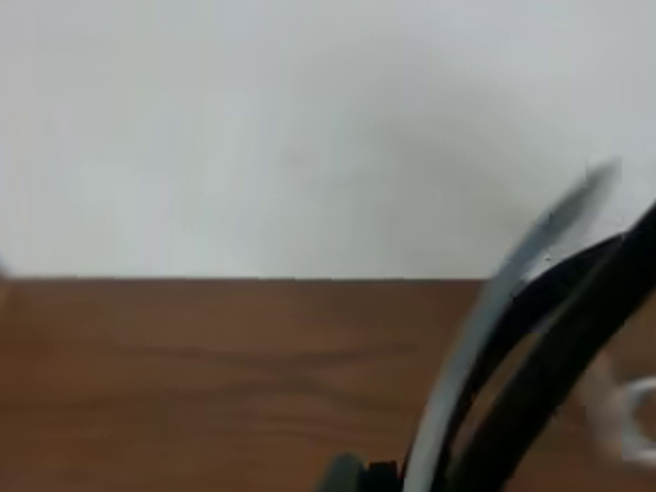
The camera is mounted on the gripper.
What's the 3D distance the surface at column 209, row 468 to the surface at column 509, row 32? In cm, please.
42.1 cm

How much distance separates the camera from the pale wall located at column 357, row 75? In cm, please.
50.8 cm

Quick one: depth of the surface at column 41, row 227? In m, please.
0.726 m

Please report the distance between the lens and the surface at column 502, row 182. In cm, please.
56.9 cm

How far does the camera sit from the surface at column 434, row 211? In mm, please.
612 mm

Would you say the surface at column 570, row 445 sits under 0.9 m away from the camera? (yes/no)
Yes

